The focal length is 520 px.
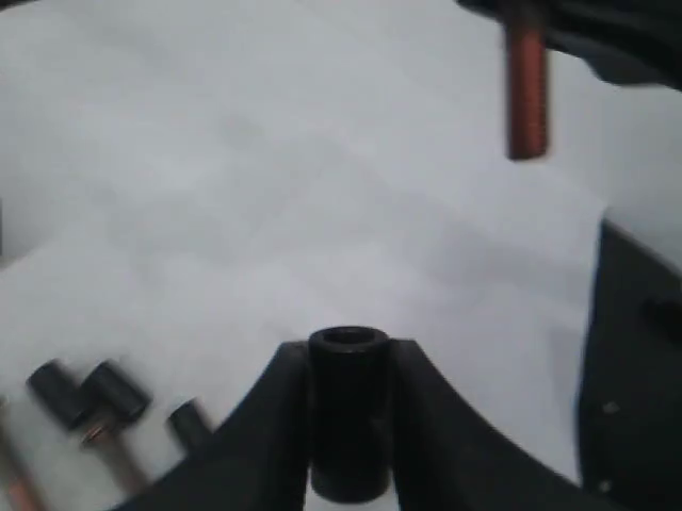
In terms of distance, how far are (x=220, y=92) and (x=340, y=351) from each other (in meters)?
0.553

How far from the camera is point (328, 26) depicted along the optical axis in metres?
0.682

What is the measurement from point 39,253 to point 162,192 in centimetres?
11.6

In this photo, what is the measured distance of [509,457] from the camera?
0.072 m

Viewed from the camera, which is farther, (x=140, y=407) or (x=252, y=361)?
(x=252, y=361)

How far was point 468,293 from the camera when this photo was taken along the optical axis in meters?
0.525

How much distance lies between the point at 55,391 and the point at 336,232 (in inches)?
11.05

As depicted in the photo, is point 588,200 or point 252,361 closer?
point 252,361

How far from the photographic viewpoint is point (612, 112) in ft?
1.933

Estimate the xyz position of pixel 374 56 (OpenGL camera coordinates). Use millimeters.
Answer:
(42, 224, -671)

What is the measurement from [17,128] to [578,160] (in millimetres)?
567

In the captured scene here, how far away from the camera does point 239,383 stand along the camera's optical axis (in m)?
0.366

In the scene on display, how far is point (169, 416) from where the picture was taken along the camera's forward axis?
0.330 m

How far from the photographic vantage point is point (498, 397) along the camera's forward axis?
44.4 cm

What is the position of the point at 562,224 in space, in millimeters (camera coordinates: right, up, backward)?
(264, 11, -634)

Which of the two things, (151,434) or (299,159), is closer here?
(151,434)

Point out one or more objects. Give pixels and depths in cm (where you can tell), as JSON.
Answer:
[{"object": "black sleeve", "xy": [347, 416], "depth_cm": 10.5}, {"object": "copper bolt", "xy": [526, 92]}]

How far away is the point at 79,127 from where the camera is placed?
47.4cm
